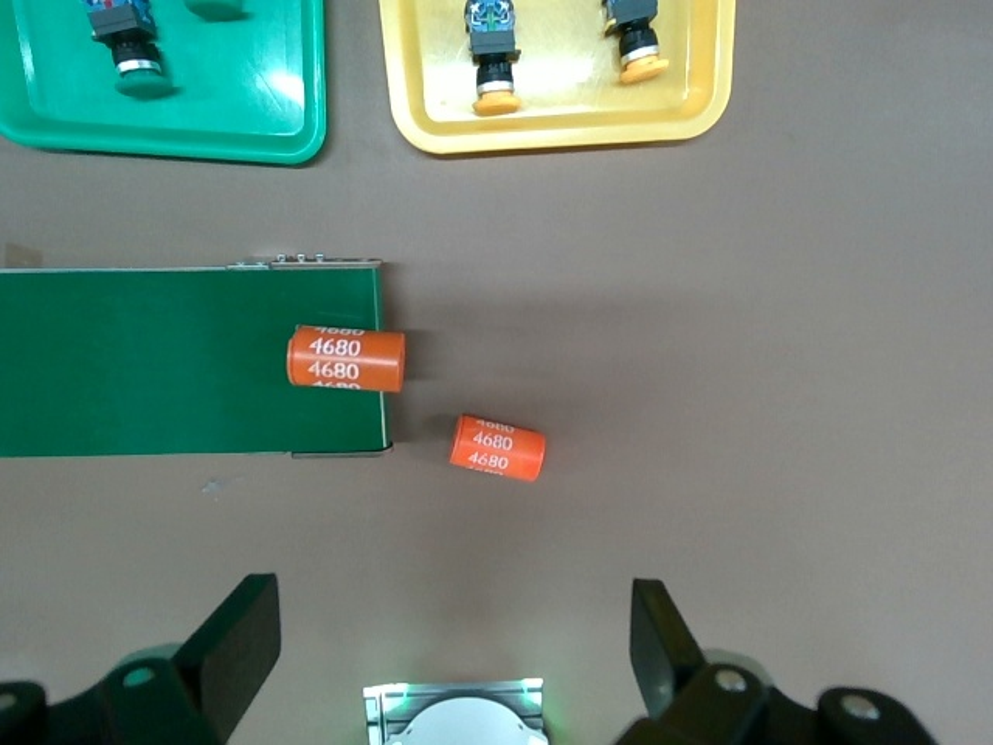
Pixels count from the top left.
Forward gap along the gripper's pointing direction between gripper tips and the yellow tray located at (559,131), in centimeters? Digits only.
33.7

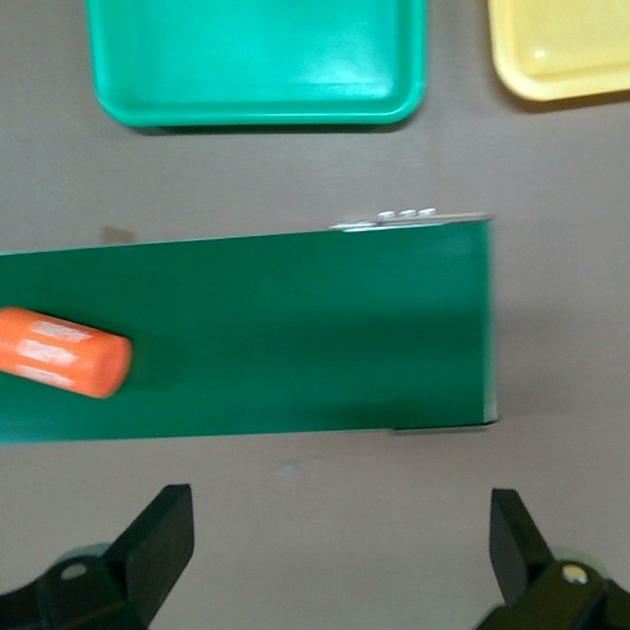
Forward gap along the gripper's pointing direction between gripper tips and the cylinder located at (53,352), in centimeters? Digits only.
18.9

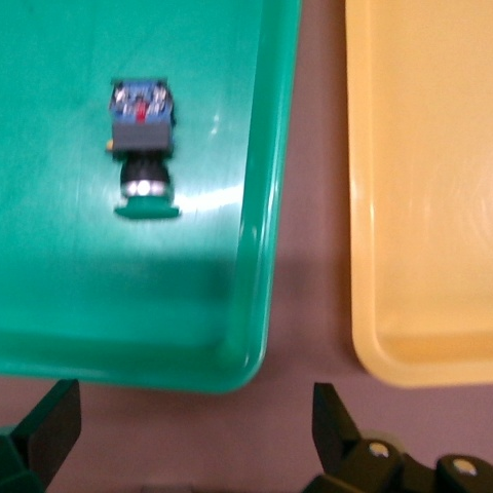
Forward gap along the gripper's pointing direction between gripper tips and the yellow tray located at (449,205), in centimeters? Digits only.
11.2

